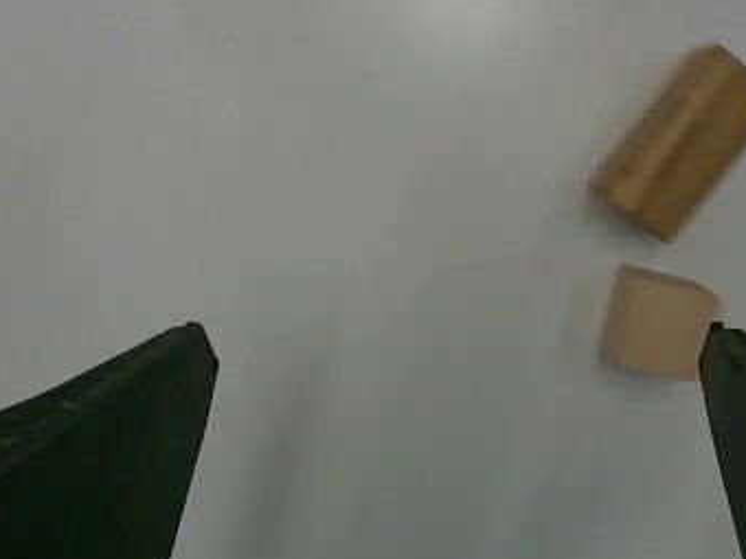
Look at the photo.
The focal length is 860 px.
Looking at a transparency of this image from its reverse side, is the cube at (657,312) to the right or left?
Left.
Should someone behind the camera, looking the same way, grab the block at (716,104) with their right or left hand if they want to reach across their body?
Left.
Sharing only one half of the picture, left or right, which half would mostly leave out the block at (716,104)?
Left.
With x growing to the right, is centre_x minus the cube at (657,312)'s x less than zero?
Yes.
